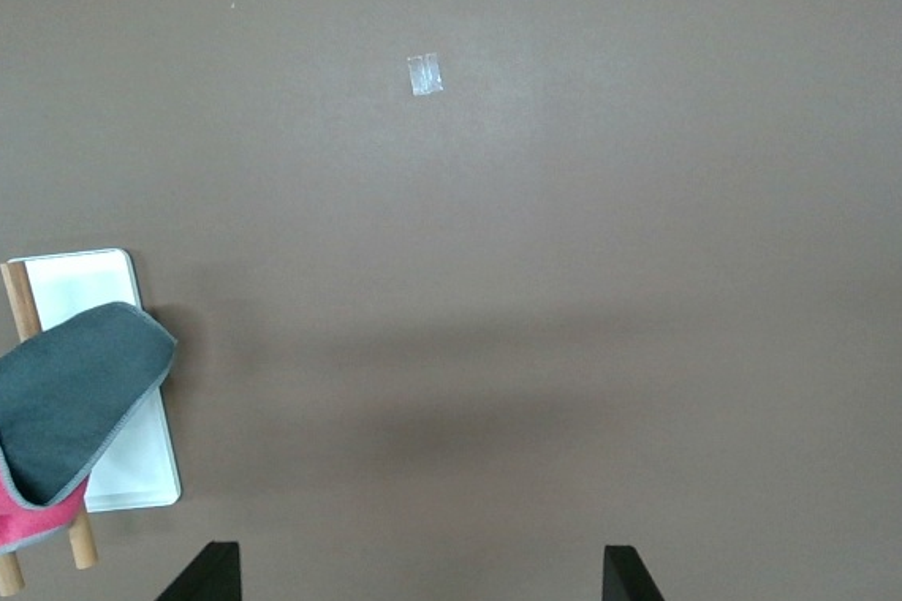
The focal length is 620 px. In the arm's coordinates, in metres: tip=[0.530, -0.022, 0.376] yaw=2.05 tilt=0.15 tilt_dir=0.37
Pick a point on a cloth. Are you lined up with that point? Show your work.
Cloth: at (38, 413)
Where the gripper would land: (458, 293)
Error right in the image ≈ -0.301 m
Error up in the image ≈ -0.058 m
Image right, in the arm's axes = (cos(yaw), sin(yaw)) = (cos(2.05), sin(2.05)) = (-0.461, 0.887)
Image up, in the arm's axes = (-sin(yaw), cos(yaw)) = (-0.887, -0.461)
Move = error right × image right + error up × image up = -0.301 × (-0.461, 0.887) + (-0.058) × (-0.887, -0.461) = (0.190, -0.240) m
New position = tip + move = (0.530, -0.022) + (0.190, -0.240) = (0.720, -0.262) m
Distance to move = √(0.190² + (-0.240)²) = 0.306 m
Lined up (within 0.02 m)? 0.306 ≥ 0.02, so no
